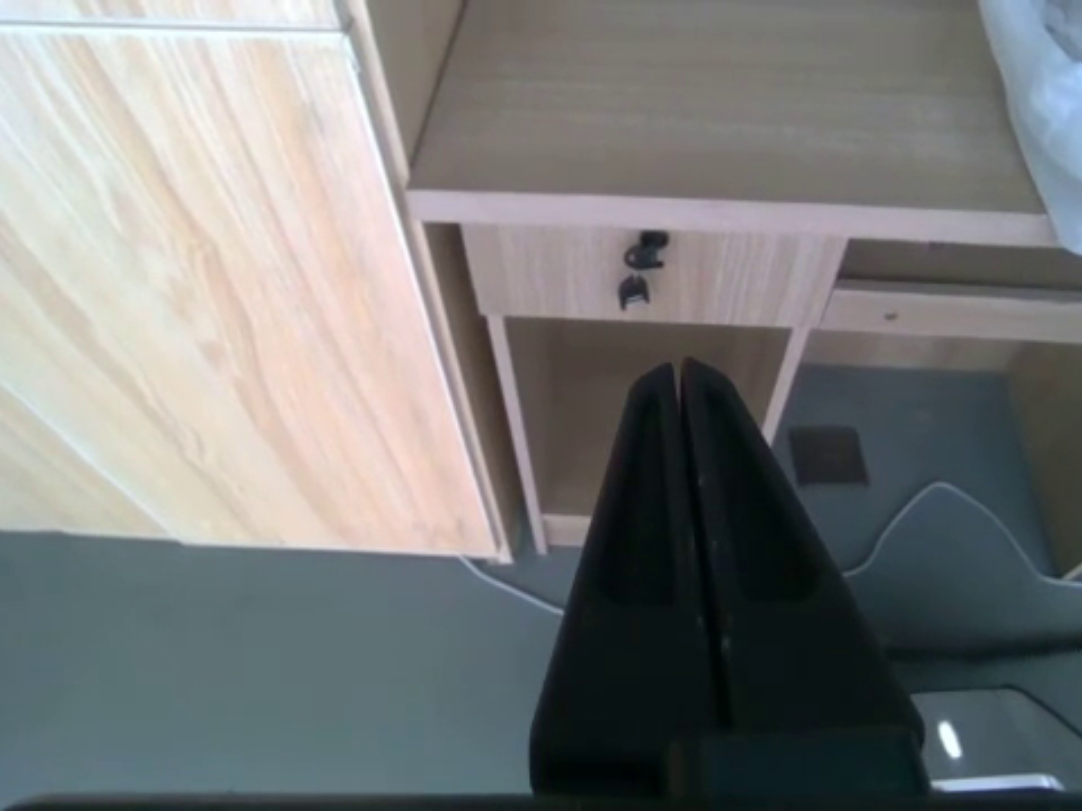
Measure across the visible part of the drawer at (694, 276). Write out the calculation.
Actual span ≈ 28.9 cm
Opposite edges: (473, 269), (833, 282)
Span in pixels = √((833 − 473)² + (282 − 269)²) = 360 px
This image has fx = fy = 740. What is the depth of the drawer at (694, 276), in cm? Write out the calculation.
Depth = focal length × actual span / span in pixels = 740 × 28.9 / 360 = 59.4 cm
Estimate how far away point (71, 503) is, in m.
0.98
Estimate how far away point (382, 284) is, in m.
0.59
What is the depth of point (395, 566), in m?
1.13
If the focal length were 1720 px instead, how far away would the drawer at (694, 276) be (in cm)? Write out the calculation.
Depth = focal length × actual span / span in pixels = 1720 × 28.9 / 360 = 138.1 cm
